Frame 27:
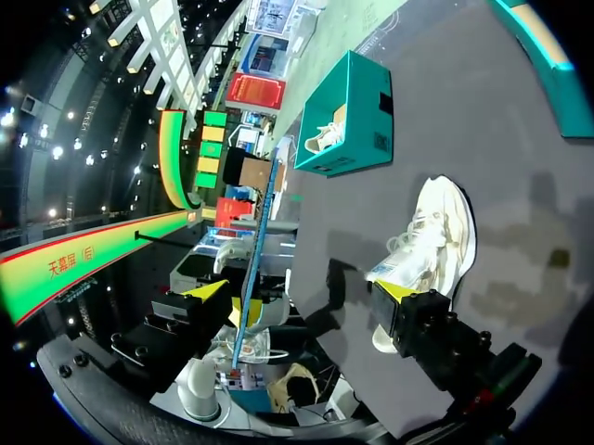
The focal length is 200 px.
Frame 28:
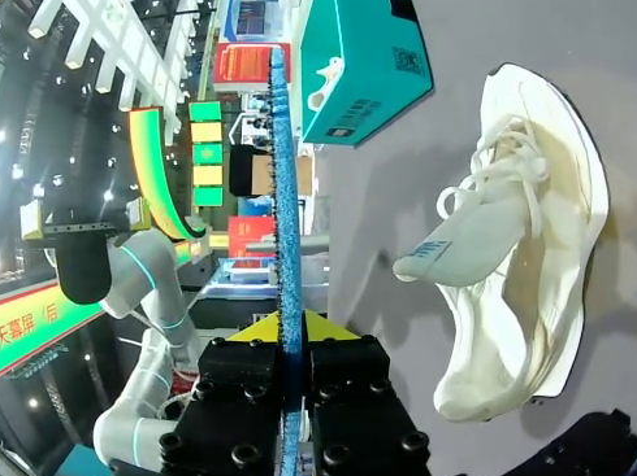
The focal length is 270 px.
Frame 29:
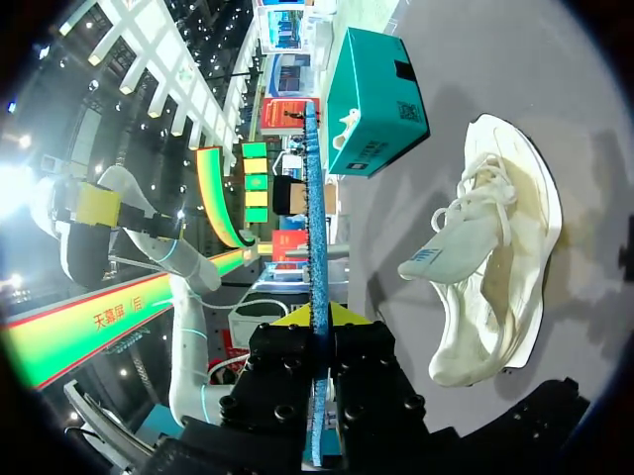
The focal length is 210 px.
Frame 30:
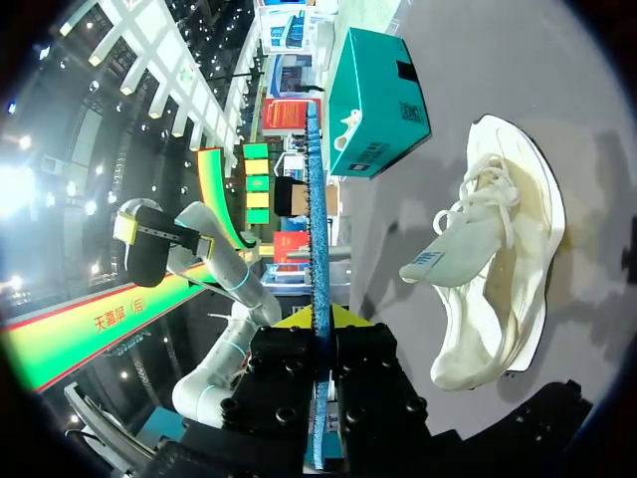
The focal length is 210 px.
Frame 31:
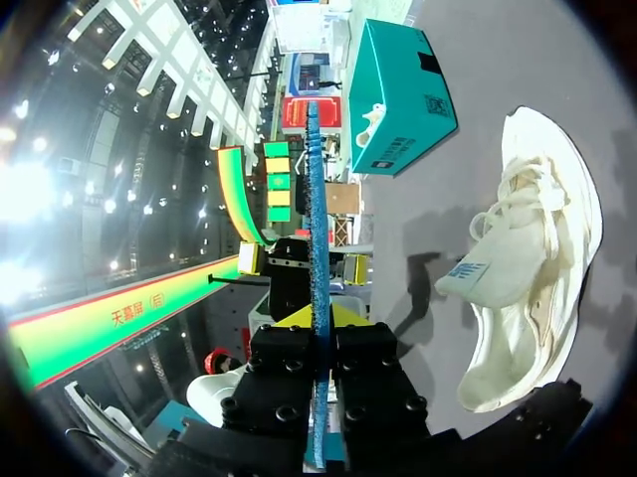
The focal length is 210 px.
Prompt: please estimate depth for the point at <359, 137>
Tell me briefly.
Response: That's 0.56 metres.

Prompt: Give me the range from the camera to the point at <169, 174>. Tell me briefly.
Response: Maybe 4.72 metres.

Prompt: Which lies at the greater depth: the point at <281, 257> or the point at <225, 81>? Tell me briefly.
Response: The point at <225, 81> is further away.

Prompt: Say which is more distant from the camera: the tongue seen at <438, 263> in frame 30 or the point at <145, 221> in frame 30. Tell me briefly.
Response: The point at <145, 221> in frame 30 is deeper.

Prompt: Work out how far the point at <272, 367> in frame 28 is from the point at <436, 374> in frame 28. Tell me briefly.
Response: The distance is about 0.37 metres.

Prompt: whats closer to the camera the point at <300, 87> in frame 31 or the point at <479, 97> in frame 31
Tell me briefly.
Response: The point at <479, 97> in frame 31 is nearer the lens.

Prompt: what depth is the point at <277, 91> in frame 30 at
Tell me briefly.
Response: It's about 6.41 metres away.

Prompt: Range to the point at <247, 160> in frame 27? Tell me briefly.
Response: Its depth is about 4.38 metres.

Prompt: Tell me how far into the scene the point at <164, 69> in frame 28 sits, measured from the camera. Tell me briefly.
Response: Approximately 6.09 metres.

